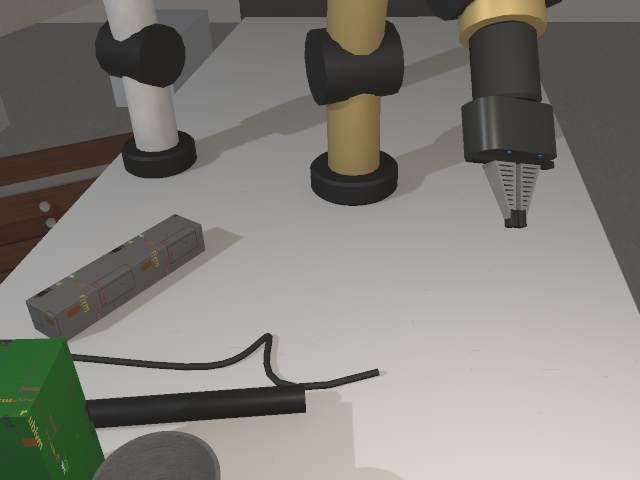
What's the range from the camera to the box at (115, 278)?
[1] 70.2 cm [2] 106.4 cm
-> [1] 70.2 cm
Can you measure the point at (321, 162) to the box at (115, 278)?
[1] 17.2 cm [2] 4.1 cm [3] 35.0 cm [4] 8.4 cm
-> [3] 35.0 cm
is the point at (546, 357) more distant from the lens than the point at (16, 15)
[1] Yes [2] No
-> [2] No
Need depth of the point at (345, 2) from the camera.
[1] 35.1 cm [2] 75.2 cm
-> [2] 75.2 cm
